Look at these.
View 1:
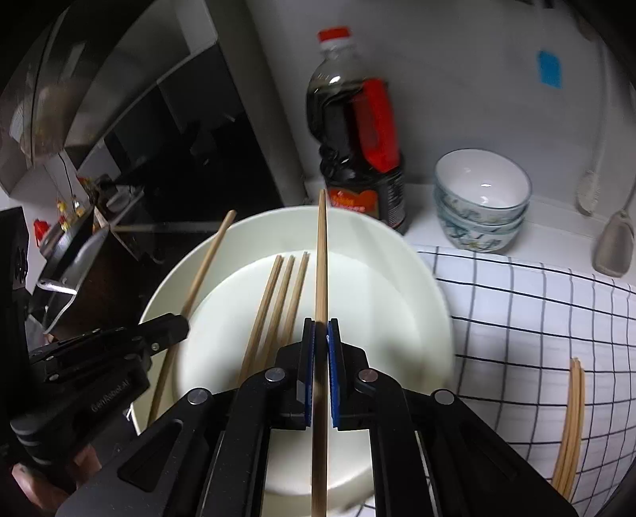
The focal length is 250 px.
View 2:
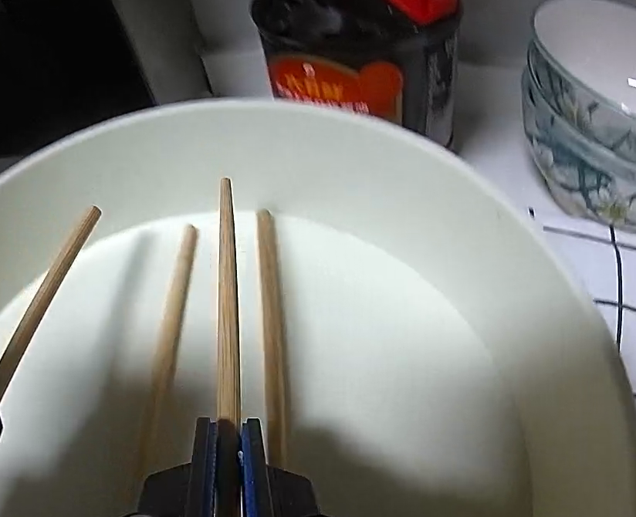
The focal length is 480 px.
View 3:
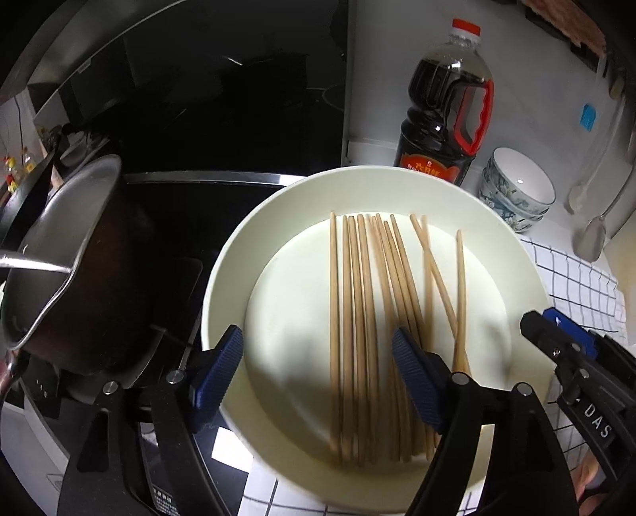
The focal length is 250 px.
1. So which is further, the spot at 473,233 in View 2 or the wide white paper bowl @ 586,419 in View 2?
The spot at 473,233 in View 2
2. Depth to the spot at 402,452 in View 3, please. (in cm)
14.0 cm
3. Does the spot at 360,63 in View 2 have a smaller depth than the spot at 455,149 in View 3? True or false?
True
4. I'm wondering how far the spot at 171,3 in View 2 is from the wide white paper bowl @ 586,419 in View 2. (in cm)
30.9 cm
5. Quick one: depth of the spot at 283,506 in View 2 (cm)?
8.5 cm
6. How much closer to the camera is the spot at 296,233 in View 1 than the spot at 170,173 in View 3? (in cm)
8.6 cm
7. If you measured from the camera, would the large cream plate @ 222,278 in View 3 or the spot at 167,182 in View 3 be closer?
The large cream plate @ 222,278 in View 3
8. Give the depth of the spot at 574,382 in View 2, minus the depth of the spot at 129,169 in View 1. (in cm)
-28.7 cm
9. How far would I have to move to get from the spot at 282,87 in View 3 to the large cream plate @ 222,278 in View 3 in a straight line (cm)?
22.4 cm
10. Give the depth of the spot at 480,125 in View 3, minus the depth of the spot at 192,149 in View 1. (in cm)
-11.8 cm
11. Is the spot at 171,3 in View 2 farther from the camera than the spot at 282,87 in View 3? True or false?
True
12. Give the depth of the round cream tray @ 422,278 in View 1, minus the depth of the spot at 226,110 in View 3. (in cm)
-8.1 cm
